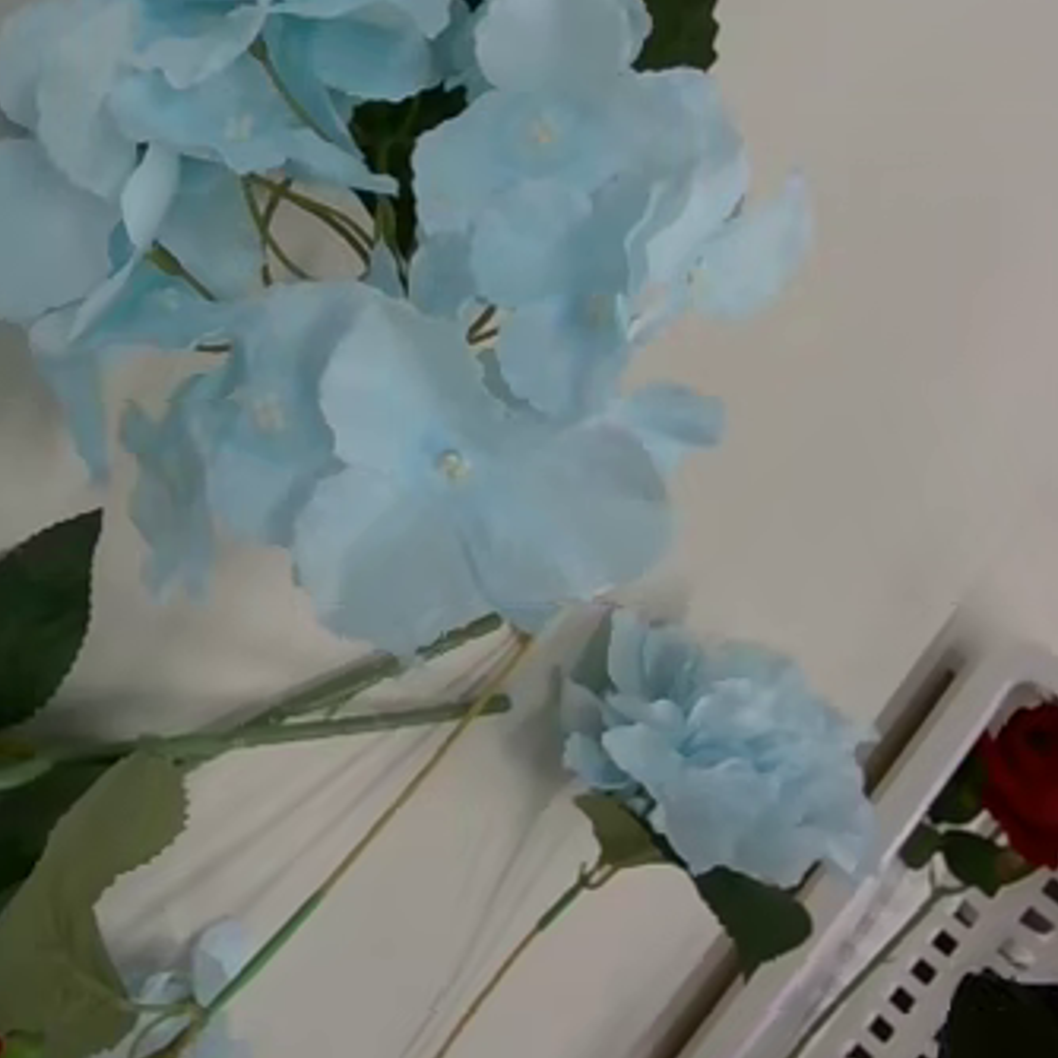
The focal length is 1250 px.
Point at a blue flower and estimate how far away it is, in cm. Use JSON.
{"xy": [739, 758], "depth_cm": 42.6}
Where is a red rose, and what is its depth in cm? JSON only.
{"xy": [1050, 787], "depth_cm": 66.9}
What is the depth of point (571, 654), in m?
0.46
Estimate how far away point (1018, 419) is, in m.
0.62
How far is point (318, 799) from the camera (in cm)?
40.8
